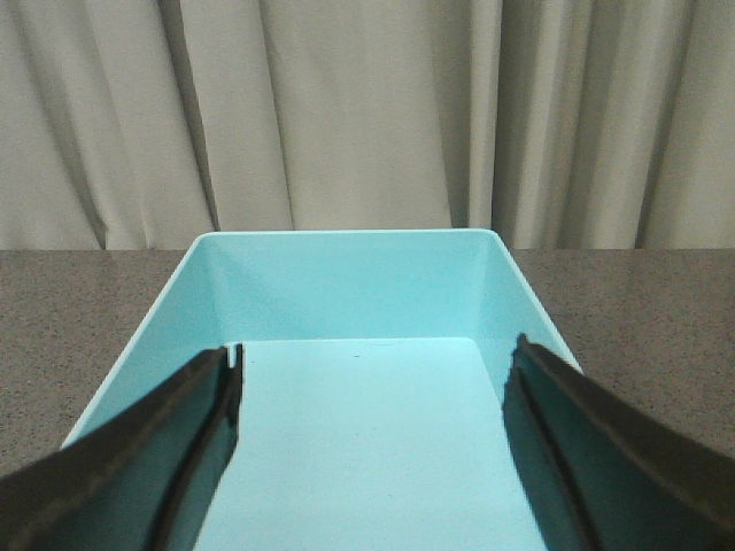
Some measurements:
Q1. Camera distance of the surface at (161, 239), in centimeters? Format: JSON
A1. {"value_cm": 66.3}

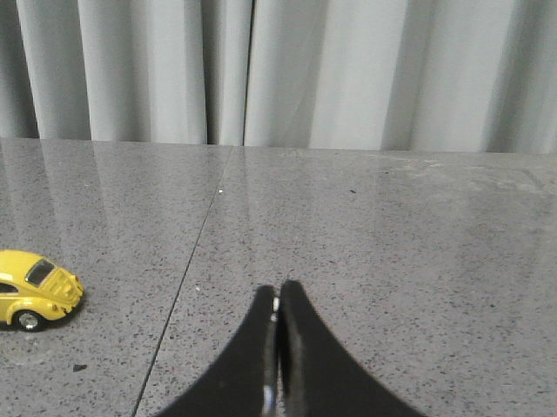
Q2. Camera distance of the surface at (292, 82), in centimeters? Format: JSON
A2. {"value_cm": 69.1}

